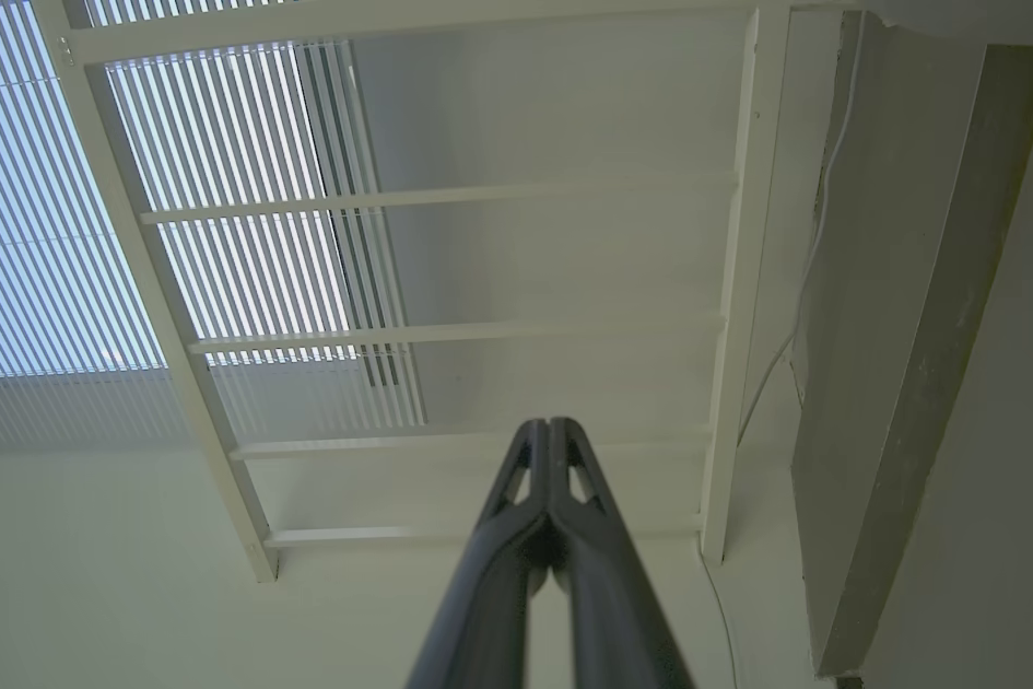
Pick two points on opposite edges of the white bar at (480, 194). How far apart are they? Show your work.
Physical size: about 78.6 cm
Endpoints: (140, 216), (735, 178)
Size in the image = sqrt((735 - 140)^2 + (216 - 178)^2) = 596 px
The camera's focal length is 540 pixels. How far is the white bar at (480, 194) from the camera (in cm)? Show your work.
Distance from the camera = focal length * physical size / size in the image = 540 * 78.6 / 596 = 71.2 cm
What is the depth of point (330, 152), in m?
0.779
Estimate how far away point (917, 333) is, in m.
0.601
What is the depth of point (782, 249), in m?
0.887
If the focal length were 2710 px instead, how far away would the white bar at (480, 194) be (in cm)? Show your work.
Distance from the camera = focal length * physical size / size in the image = 2710 * 78.6 / 596 = 357.4 cm
